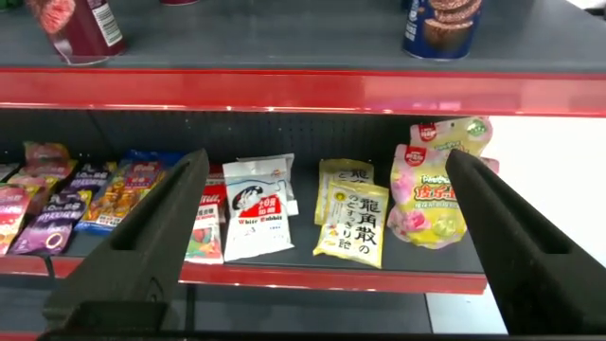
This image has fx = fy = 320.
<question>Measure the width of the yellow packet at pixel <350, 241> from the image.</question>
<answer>About 11.8 centimetres.</answer>
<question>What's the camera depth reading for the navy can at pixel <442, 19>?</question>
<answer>About 28.2 centimetres.</answer>
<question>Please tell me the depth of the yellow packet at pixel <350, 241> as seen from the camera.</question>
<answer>About 62.2 centimetres.</answer>
